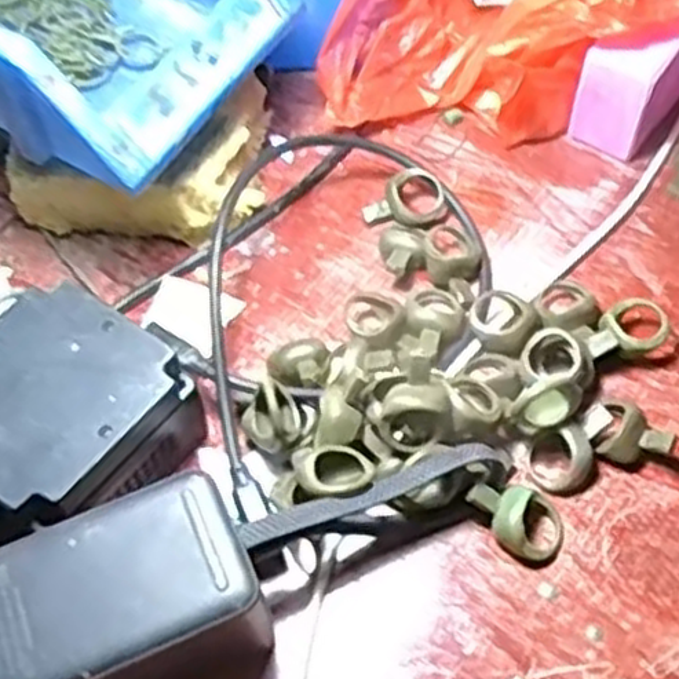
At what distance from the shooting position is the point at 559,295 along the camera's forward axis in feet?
1.356

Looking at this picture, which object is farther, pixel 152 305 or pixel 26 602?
pixel 152 305

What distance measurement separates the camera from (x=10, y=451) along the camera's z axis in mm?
339

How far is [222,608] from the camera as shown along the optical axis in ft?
0.984

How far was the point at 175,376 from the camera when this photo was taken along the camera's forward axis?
14.24 inches

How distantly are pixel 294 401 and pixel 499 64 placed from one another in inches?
7.55

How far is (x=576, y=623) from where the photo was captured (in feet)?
1.105

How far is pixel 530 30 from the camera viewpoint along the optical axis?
0.433 metres

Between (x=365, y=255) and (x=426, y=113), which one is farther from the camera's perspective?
(x=426, y=113)

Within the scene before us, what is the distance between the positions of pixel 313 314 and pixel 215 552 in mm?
141

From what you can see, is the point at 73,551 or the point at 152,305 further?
the point at 152,305

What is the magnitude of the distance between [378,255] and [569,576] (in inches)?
6.55

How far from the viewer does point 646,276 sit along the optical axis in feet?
1.379

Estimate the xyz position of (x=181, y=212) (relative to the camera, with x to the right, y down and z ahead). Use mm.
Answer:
(-68, -55, 425)

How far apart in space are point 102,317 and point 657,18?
0.268 meters

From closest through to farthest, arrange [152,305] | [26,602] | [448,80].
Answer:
[26,602] < [152,305] < [448,80]

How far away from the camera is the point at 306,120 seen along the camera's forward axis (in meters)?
0.487

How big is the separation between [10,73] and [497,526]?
0.811 ft

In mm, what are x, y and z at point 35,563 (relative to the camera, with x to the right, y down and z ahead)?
(-95, 70, 310)

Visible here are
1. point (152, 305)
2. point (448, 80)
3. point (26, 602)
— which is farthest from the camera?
point (448, 80)

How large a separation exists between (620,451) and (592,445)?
0.010m

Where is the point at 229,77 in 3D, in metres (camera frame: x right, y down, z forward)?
(-0.045, -0.109, 0.406)

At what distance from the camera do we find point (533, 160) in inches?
18.43
